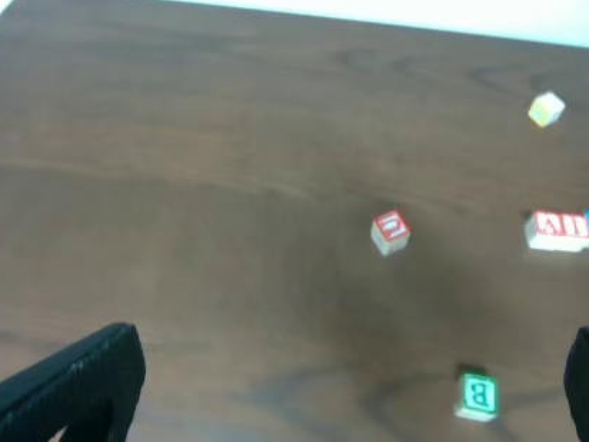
width (the block at (390, 233)): 1.6in.
direct distance the red-faced cube at (555, 229)–the block at (390, 233): 7.2in.
